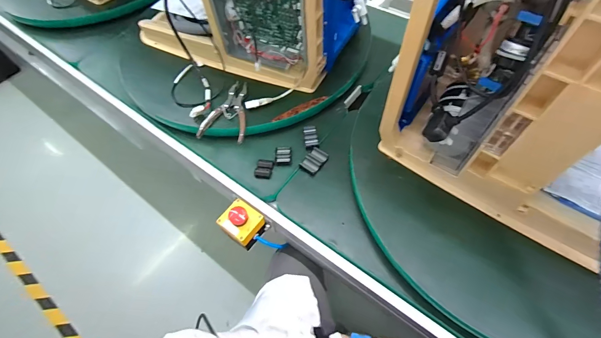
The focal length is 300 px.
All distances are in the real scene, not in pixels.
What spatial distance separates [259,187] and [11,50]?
6.119 ft

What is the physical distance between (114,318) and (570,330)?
1.739m

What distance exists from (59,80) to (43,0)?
71.8 cm

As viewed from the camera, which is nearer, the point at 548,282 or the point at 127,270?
the point at 548,282

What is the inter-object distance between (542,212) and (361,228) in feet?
0.989

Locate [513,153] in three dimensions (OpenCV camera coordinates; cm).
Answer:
(32.1, -2.3, 45.9)

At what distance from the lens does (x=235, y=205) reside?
66.4 centimetres

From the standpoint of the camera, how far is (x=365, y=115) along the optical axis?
68.9 cm

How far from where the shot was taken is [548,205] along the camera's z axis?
0.506 metres

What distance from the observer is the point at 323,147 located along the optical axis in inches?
27.92

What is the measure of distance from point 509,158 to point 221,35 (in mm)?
647

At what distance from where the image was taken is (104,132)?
1.791 meters

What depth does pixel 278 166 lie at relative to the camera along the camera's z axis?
2.259 feet

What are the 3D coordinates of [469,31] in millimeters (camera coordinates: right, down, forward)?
(330, -268, 595)

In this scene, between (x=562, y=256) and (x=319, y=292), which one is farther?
(x=319, y=292)

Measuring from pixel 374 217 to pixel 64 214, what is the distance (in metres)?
1.802

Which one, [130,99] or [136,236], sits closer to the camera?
[130,99]

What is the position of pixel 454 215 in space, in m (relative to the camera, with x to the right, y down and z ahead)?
(0.293, 0.089, 0.579)

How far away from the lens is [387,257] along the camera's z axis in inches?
21.76

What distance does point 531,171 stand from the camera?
1.528 ft

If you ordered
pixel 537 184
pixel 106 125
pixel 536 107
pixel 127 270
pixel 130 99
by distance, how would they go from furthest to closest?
pixel 106 125 > pixel 127 270 > pixel 130 99 > pixel 537 184 > pixel 536 107

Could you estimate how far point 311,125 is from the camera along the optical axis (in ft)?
2.434

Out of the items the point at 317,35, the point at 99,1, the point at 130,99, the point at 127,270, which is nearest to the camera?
the point at 317,35
